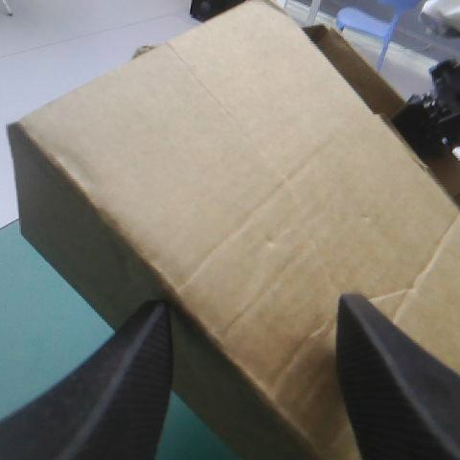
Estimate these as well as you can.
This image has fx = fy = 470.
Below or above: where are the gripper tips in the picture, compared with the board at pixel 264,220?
below

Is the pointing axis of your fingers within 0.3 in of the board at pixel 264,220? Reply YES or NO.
NO

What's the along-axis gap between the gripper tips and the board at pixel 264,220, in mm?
25 mm

